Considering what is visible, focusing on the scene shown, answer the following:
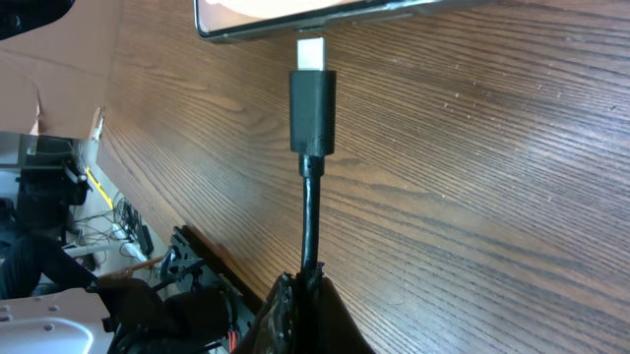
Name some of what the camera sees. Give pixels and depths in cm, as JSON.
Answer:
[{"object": "connector", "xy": [313, 109], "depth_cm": 8.5}]

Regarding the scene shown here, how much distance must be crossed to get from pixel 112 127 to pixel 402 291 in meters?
0.670

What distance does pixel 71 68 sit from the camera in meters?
0.637

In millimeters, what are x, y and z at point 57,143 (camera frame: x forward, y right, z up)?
(3555, -2862, 366)

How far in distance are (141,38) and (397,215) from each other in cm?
58.3

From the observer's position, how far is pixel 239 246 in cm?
40.8

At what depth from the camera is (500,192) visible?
23.1 cm

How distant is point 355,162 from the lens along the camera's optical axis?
0.305 m

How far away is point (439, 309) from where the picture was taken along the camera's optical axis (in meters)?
0.255

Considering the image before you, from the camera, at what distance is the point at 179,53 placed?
50.8 cm

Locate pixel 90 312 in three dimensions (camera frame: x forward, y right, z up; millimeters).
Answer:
(250, -176, -108)

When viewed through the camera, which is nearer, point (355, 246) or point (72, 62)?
point (355, 246)

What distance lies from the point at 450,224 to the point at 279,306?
0.702ft

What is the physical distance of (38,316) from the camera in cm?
22.6

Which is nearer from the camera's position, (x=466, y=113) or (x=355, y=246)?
(x=466, y=113)

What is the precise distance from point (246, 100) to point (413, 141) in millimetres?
226

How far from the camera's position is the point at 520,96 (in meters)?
0.224

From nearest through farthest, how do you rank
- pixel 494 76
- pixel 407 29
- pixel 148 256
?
pixel 494 76, pixel 407 29, pixel 148 256
